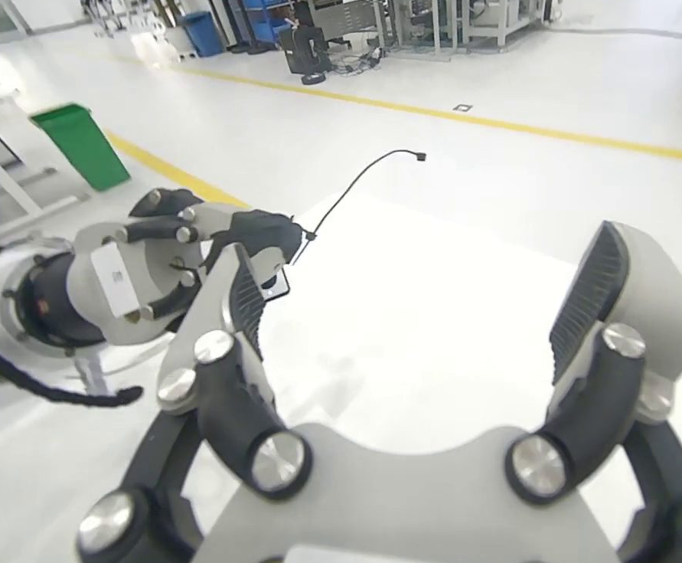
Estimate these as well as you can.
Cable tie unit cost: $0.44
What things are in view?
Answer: Two robot grippers, a black cable, a white table, bins, yellow floor lines
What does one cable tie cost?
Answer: One cable tie costs $0.44.
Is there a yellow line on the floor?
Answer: Yes, there are yellow lines on the floor.
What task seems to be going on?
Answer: Robot arms handling a thin black cable
Give an estimate of the distance between point 604,61 and the green bin at 81,146.
Answer: 150.5 in
